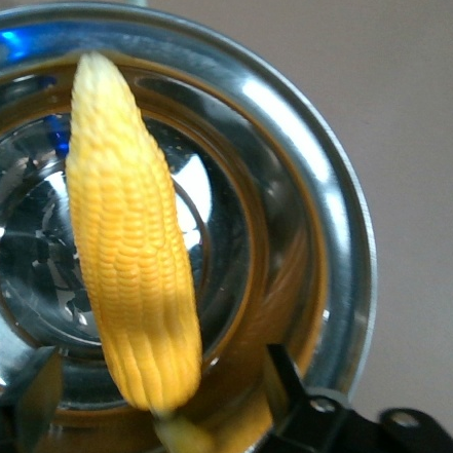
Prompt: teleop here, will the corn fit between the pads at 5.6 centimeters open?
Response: yes

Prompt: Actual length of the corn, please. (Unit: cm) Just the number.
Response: 15.4

